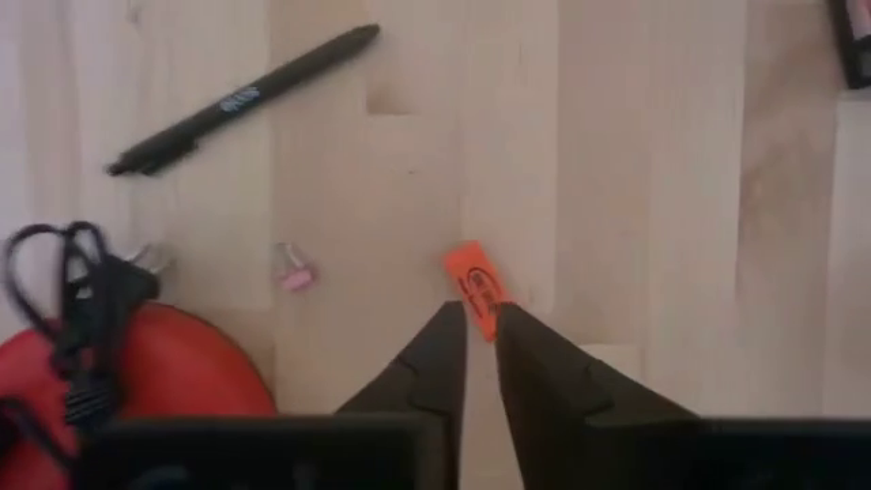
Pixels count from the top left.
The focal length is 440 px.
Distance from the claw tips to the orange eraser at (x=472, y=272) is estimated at 110 millimeters.
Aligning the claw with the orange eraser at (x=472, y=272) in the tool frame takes 8 millimeters to the right and 34 millimeters down.
